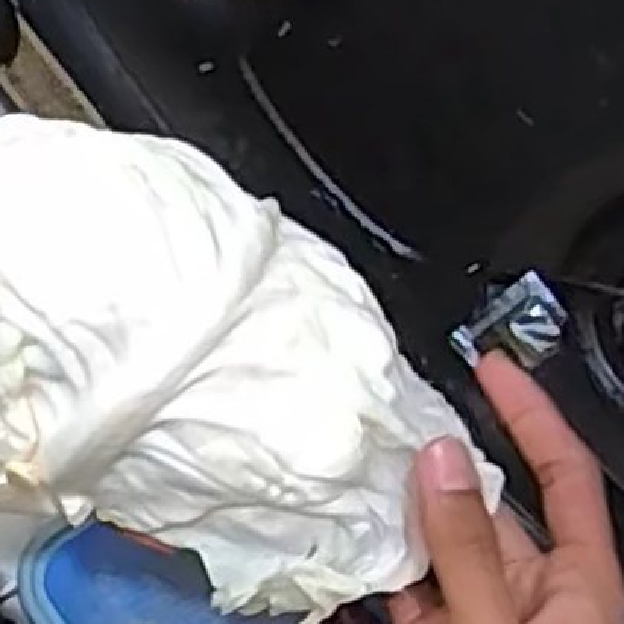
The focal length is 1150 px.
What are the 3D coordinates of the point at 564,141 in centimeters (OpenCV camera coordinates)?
(14.7, -10.0, 70.9)

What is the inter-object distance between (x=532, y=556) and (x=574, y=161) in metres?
0.38

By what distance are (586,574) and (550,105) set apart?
42.2cm

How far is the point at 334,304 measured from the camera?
358mm

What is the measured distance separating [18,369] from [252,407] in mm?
72

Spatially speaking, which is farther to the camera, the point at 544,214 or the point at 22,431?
the point at 544,214

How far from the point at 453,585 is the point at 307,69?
450 mm

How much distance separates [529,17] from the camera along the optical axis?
73.4cm

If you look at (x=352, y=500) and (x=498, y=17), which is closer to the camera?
(x=352, y=500)

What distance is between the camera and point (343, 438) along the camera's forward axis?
35.0 cm

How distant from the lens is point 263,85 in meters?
0.70

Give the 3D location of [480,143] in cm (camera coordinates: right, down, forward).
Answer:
(9.8, -9.9, 70.4)

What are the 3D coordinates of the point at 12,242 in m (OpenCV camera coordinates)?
(-0.090, -0.021, 0.342)

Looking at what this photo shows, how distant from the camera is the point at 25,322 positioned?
334 mm

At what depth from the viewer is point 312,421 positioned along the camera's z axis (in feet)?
1.14

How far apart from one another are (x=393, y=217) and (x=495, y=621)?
1.295 ft

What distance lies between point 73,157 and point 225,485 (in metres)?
0.11

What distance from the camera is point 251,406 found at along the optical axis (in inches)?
13.56

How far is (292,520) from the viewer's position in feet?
1.21

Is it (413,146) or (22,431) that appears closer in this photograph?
(22,431)

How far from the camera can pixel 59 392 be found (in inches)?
14.10
